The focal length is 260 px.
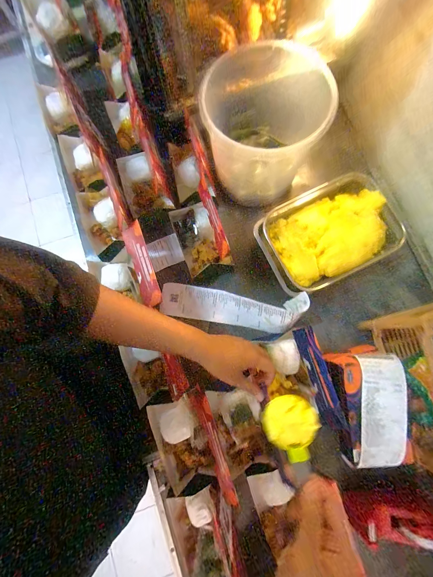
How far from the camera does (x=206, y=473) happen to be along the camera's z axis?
0.507 meters

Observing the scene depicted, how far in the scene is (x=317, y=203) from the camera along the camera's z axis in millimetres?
617

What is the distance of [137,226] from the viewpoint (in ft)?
1.689

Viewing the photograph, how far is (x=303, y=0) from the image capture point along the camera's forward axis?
0.485 m

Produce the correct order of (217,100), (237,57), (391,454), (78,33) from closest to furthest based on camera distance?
(391,454) → (237,57) → (217,100) → (78,33)

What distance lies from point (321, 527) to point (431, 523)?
40.0cm

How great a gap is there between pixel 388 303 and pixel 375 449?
32.3 centimetres

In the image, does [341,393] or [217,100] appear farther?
[217,100]

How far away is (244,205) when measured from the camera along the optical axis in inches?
26.76

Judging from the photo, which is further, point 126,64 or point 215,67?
point 126,64

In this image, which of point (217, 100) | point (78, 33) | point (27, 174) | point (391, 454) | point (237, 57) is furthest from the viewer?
point (27, 174)

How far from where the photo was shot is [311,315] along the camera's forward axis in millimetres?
627

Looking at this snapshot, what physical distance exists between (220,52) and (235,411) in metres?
0.720

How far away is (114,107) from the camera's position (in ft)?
2.217

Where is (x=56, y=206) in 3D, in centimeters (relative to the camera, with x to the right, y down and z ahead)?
(-95.8, -48.8, 153.2)

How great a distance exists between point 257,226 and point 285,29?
1.306 feet

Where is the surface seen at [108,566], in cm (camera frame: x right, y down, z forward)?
(-50.2, 129.7, 119.4)

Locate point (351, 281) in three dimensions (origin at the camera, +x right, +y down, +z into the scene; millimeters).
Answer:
(336, -18, 637)

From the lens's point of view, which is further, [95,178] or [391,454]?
[95,178]

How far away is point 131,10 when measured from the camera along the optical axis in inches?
24.17

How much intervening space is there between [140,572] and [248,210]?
5.426 ft

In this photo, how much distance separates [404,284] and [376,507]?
0.477m

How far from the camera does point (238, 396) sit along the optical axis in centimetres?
52.4
